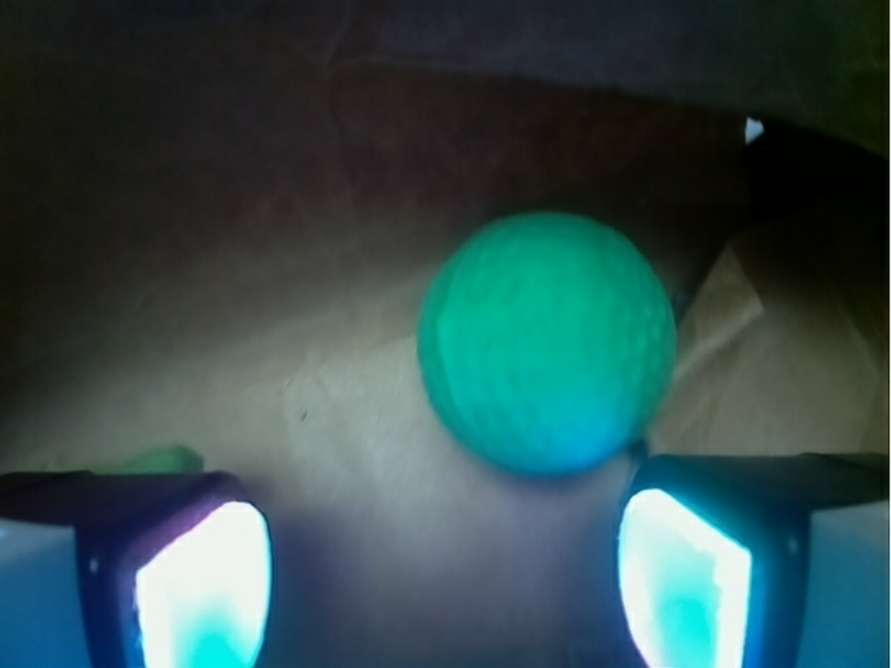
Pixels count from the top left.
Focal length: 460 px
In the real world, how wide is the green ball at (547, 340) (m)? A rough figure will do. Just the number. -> 0.04
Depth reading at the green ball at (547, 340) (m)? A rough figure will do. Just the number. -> 0.06
